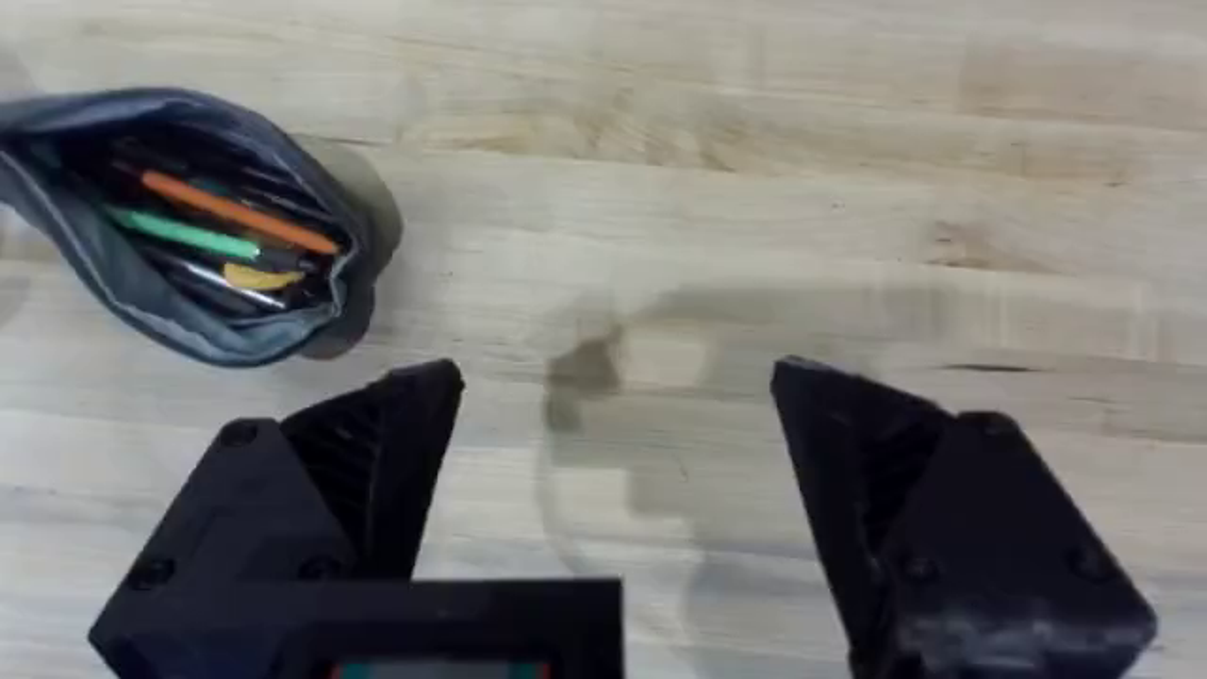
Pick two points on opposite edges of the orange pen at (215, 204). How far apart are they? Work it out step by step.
Physical span ≈ 12.0 cm
Endpoints: (138, 175), (339, 251)
Span in pixels = √((339 - 138)² + (251 - 175)²) = 215 px
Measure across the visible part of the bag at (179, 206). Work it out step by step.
Physical span ≈ 11.8 cm
Endpoints: (96, 294), (264, 118)
Span in pixels = √((264 - 96)² + (294 - 118)²) = 243 px
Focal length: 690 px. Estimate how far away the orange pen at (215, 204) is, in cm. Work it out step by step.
Depth = focal length · physical span / span in pixels = 690 · 12.0 / 215 = 38.5 cm
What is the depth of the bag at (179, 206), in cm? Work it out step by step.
Depth = focal length · physical span / span in pixels = 690 · 11.8 / 243 = 33.5 cm
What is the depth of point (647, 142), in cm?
41.5
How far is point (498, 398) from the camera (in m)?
0.415
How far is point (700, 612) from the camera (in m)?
0.407
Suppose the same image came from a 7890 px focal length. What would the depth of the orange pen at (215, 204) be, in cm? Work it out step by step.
Depth = focal length · physical span / span in pixels = 7890 · 12.0 / 215 = 440.4 cm
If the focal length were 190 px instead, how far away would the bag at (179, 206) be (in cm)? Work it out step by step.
Depth = focal length · physical span / span in pixels = 190 · 11.8 / 243 = 9.2 cm
